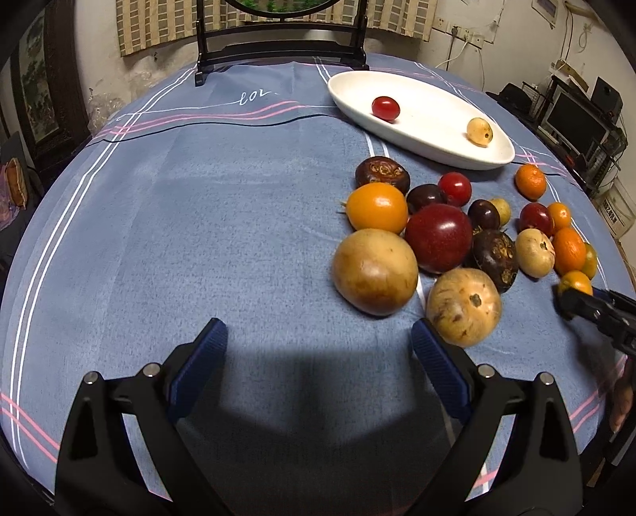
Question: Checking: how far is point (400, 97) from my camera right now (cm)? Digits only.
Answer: 30.5

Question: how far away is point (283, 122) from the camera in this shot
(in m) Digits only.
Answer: 0.232

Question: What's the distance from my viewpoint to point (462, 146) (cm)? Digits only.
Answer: 24.2

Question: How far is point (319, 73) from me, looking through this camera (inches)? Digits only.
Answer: 14.9

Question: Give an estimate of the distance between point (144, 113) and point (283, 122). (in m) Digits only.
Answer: 0.227

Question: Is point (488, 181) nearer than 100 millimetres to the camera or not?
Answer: No

